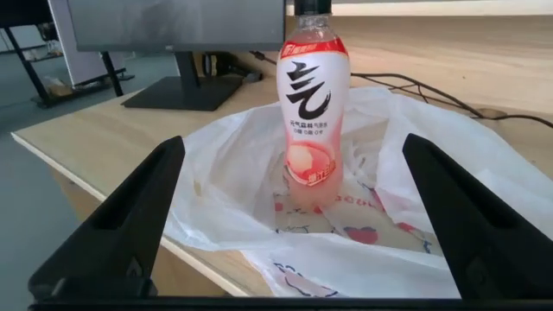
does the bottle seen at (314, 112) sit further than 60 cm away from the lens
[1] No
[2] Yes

[1]

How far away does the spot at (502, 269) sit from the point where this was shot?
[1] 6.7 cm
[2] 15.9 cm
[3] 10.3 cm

[1]

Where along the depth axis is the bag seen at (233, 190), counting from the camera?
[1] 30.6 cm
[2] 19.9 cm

[1]

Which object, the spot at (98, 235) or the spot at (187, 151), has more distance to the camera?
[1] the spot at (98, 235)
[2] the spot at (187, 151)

[2]

